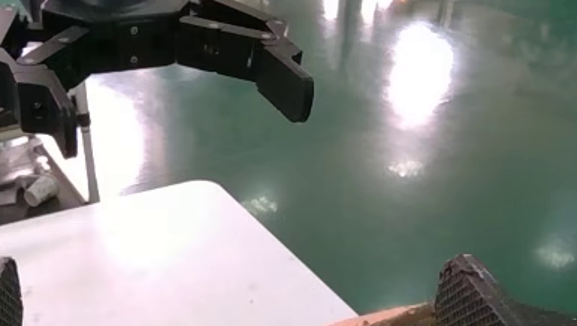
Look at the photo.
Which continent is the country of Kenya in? Kenya is in Africa.
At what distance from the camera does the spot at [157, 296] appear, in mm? roughly 897 mm
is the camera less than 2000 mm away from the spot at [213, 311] yes
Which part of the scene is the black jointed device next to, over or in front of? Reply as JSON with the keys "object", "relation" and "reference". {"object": "black jointed device", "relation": "in front of", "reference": "green floor"}
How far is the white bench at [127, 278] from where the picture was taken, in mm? roughly 929 mm
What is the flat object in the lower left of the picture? It is a white tabletop with a rounded corner.
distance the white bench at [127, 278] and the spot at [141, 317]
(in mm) roughly 90 mm
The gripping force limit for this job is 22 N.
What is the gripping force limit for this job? The gripping force limit is 22 N.
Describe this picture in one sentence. A black jointed robotic gripper hangs above a white tabletop and a shiny green floor, with dark textured gripper tips showing at the bottom edge.
